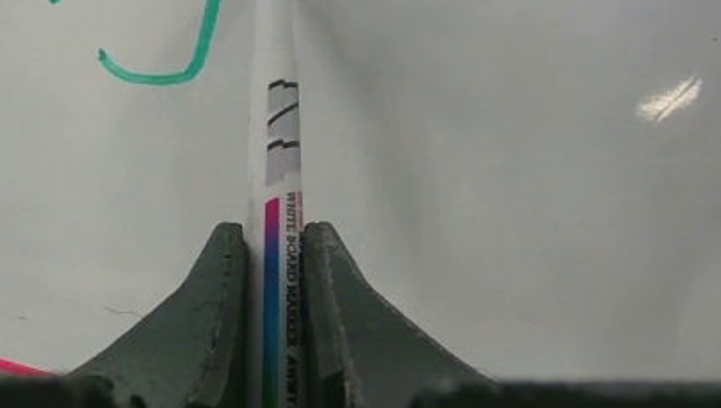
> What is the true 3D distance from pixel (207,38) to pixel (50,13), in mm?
~45 mm
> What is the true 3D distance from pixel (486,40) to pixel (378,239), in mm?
~72 mm
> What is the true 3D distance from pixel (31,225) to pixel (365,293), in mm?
~182 mm
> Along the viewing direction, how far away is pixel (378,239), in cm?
~23.3 cm
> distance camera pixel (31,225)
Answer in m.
~0.253 m
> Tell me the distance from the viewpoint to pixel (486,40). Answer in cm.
~18.8 cm
